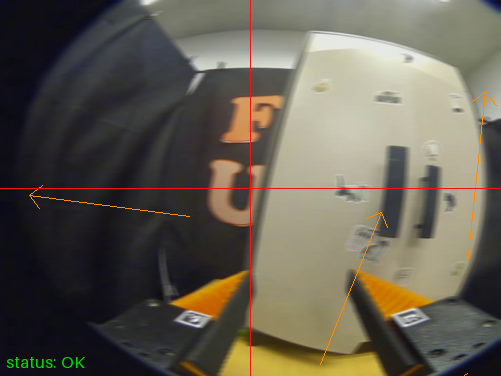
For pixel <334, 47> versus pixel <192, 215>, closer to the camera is pixel <334, 47>.
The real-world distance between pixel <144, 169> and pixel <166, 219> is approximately 32 centimetres.
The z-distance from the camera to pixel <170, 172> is 95 centimetres.
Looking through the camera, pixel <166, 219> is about 96 centimetres away.
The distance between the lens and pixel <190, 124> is 98 centimetres.
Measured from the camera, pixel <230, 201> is 95 centimetres away.
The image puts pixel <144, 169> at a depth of 81 centimetres.
